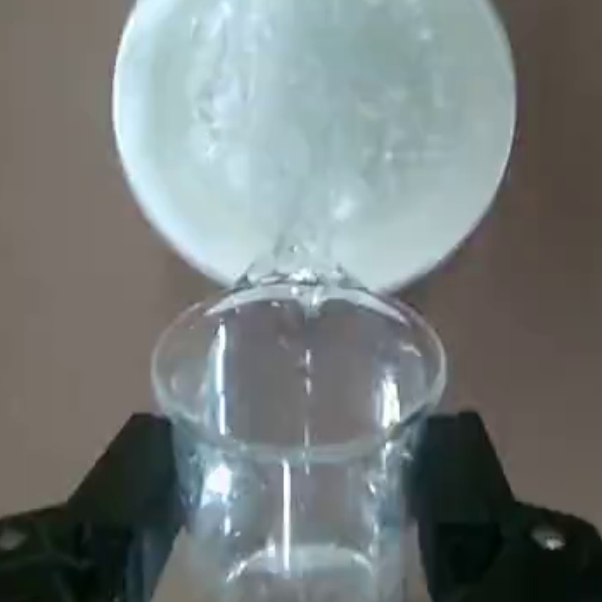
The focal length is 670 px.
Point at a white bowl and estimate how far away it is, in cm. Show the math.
Pixel: (315, 32)
Edge pixels: (115, 80), (514, 101)
Size in the image = sqrt((514 - 115)^2 + (101 - 80)^2) = 400 px
True size ≈ 11.8 cm
Distance from the camera = focal length * true size / size in the image = 670 * 11.8 / 400 = 19.8 cm
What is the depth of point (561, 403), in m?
0.284
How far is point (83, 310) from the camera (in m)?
0.261
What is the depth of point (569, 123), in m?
0.246
